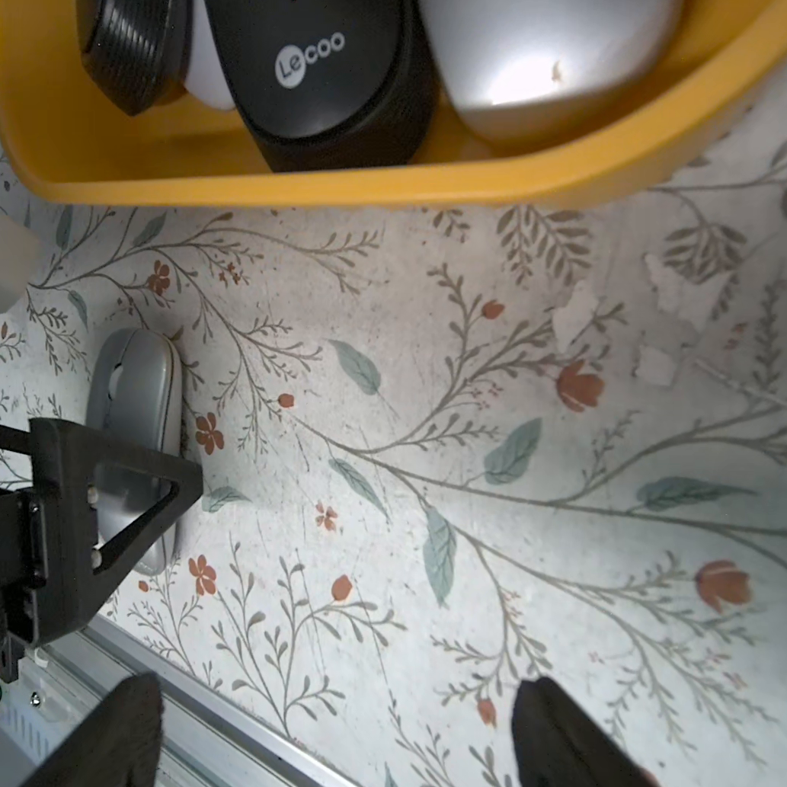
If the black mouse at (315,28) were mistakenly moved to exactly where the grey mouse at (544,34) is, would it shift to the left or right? right
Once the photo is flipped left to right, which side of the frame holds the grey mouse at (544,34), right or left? left
